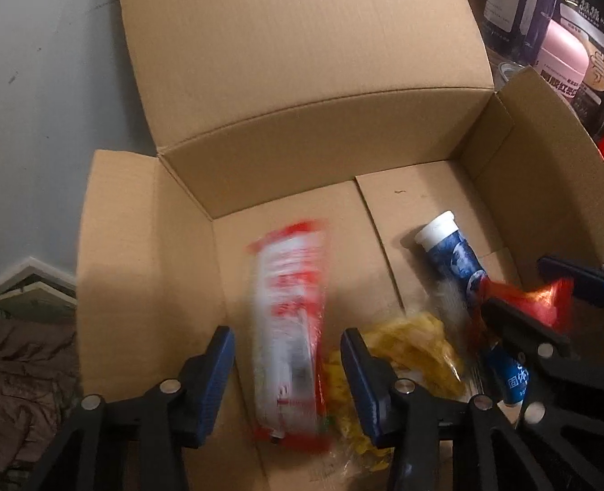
**How much more distant from the viewpoint is the point at (219, 195) than the point at (143, 60)? [m] Round it.**
0.08 meters

**Need the farther of the point at (133, 416) and the point at (434, 184) from the camera.**
the point at (434, 184)

**The point at (224, 353) nearer to the lens than the point at (167, 386)? (Y/N)**
N

**the depth at the point at (377, 211)? [m] Round it.**
0.20 meters

**Report the point-to-point distance between the point at (219, 195) and the point at (377, 211). [m] Round it.**
0.12 meters

**What's the length of the vector from the point at (133, 416) to the point at (434, 184)? [m] Round it.**
0.24 meters

